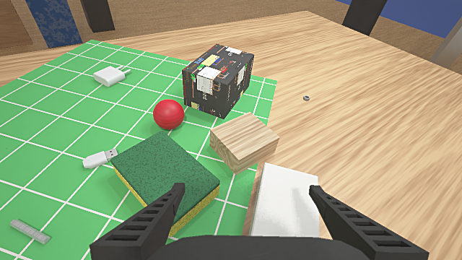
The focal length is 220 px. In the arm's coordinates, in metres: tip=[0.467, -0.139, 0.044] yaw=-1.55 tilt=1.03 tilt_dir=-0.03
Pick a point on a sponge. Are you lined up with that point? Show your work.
Sponge: pixel (160, 172)
Going straight down, the gripper lands at: (237, 225)
Error right in the image ≈ -0.079 m
Error up in the image ≈ 0.036 m
Image right, in the arm's axes = (cos(yaw), sin(yaw)) = (cos(-1.55), sin(-1.55)) = (0.021, -1.000)
Image up, in the arm's axes = (-sin(yaw), cos(yaw)) = (1.000, 0.021)
Move = error right × image right + error up × image up = -0.079 × (0.021, -1.000) + 0.036 × (1.000, 0.021) = (0.034, 0.080) m
Target = tip + move = (0.467, -0.139) + (0.034, 0.080) = (0.501, -0.059) m
Distance to move = √(0.034² + 0.080²) = 0.087 m
Lined up (within 0.02 m)? 0.087 ≥ 0.02, so no
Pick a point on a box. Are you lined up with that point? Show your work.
Box: pixel (217, 79)
Going straight down, the gripper lands at: (237, 225)
Error right in the image ≈ -0.033 m
Error up in the image ≈ 0.161 m
Image right, in the arm's axes = (cos(yaw), sin(yaw)) = (cos(-1.55), sin(-1.55)) = (0.021, -1.000)
Image up, in the arm's axes = (-sin(yaw), cos(yaw)) = (1.000, 0.021)
Move = error right × image right + error up × image up = -0.033 × (0.021, -1.000) + 0.161 × (1.000, 0.021) = (0.160, 0.036) m
Target = tip + move = (0.467, -0.139) + (0.160, 0.036) = (0.627, -0.103) m
Distance to move = √(0.160² + 0.036²) = 0.164 m
Lined up (within 0.02 m)? 0.164 ≥ 0.02, so no
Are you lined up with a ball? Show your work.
Ball: pixel (168, 114)
Going straight down, the gripper lands at: (237, 225)
Error right in the image ≈ -0.089 m
Error up in the image ≈ 0.116 m
Image right, in the arm's axes = (cos(yaw), sin(yaw)) = (cos(-1.55), sin(-1.55)) = (0.021, -1.000)
Image up, in the arm's axes = (-sin(yaw), cos(yaw)) = (1.000, 0.021)
Move = error right × image right + error up × image up = -0.089 × (0.021, -1.000) + 0.116 × (1.000, 0.021) = (0.114, 0.091) m
Target = tip + move = (0.467, -0.139) + (0.114, 0.091) = (0.581, -0.048) m
Distance to move = √(0.114² + 0.091²) = 0.146 m
Lined up (within 0.02 m)? 0.146 ≥ 0.02, so no
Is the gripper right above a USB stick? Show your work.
USB stick: pixel (99, 158)
Going straight down, the gripper lands at: (237, 225)
Error right in the image ≈ -0.156 m
Error up in the image ≈ 0.060 m
Image right, in the arm's axes = (cos(yaw), sin(yaw)) = (cos(-1.55), sin(-1.55)) = (0.021, -1.000)
Image up, in the arm's axes = (-sin(yaw), cos(yaw)) = (1.000, 0.021)
Move = error right × image right + error up × image up = -0.156 × (0.021, -1.000) + 0.060 × (1.000, 0.021) = (0.057, 0.157) m
Target = tip + move = (0.467, -0.139) + (0.057, 0.157) = (0.524, 0.018) m
Distance to move = √(0.057² + 0.157²) = 0.167 m
Lined up (within 0.02 m)? 0.167 ≥ 0.02, so no
